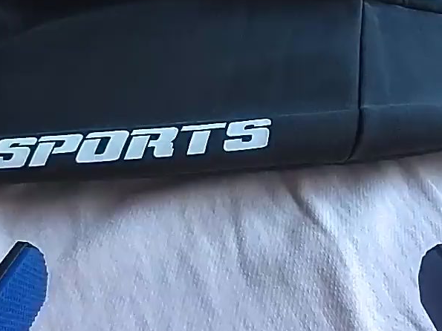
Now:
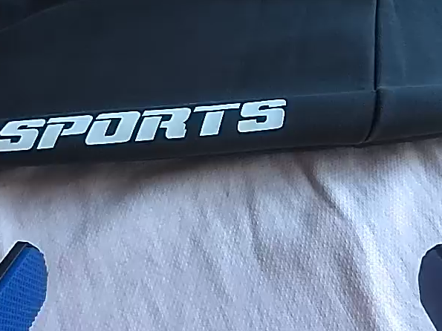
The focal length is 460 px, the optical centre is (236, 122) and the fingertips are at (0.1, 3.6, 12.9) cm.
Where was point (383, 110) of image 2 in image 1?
[366, 129]
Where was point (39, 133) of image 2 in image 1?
[31, 151]
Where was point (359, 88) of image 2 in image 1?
[343, 107]
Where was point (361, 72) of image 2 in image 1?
[345, 91]
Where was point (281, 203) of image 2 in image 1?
[266, 220]
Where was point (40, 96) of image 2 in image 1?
[31, 114]
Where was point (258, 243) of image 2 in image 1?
[244, 258]
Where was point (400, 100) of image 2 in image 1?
[383, 119]
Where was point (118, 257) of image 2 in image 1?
[107, 273]
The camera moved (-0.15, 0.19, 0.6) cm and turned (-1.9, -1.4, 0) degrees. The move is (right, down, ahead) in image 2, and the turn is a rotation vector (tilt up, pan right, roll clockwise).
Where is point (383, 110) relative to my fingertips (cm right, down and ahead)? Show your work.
In image 1: (366, 129)
Lens distortion: small
With the camera's turn undone = (366, 129) rotated by (1.9, 1.4, 0) degrees = (378, 114)
Disparity in x = 378 − 383 = -5 px, too small to triangulate
Depth by eye ≈ 21.5 cm
Right of the camera ≈ 7.1 cm
Down from the camera ≈ -0.6 cm
Offset = (right, down, depth) − fingertips = (7.1, -0.6, 21.5) − (0.1, 3.6, 12.9) = (7.0, -4.2, 8.6) cm
Would closing now pinch that exact spot? no
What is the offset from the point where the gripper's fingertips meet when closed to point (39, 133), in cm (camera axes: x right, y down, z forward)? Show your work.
In image 1: (31, 151)
Lens distortion: too large to triangulate
Depth by eye ≈ 20.3 cm
Right of the camera ≈ -9.3 cm
Down from the camera ≈ 0.5 cm
Offset = (right, down, depth) − fingertips = (-9.3, 0.5, 20.3) − (0.1, 3.6, 12.9) = (-9.4, -3.1, 7.4) cm
Would closing now pinch that exact spot? no
